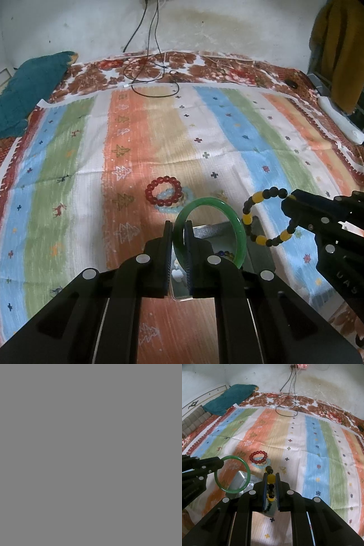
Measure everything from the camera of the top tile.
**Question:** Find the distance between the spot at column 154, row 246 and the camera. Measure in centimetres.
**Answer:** 9.1cm from the camera.

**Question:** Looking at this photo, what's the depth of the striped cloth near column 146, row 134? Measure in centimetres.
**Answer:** I'd estimate 42.0cm.

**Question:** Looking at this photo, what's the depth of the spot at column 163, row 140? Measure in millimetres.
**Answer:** I'd say 413mm.

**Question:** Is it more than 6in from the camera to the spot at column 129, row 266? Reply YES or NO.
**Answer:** NO

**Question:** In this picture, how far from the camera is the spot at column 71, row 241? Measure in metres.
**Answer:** Roughly 0.240m from the viewpoint.

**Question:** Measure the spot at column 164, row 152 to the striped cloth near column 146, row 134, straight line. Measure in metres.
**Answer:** Around 0.081m.

